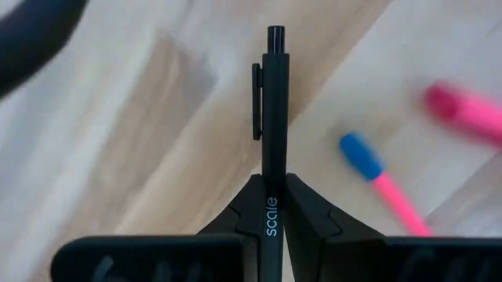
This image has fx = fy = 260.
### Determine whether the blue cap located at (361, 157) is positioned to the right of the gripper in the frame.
Yes

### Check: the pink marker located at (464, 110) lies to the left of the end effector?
No

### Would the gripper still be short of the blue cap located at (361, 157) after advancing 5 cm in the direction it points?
No

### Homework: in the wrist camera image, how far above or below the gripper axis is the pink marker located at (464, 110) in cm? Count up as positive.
3.0

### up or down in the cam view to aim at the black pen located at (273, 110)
up

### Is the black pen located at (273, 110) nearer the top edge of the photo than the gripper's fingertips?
Yes

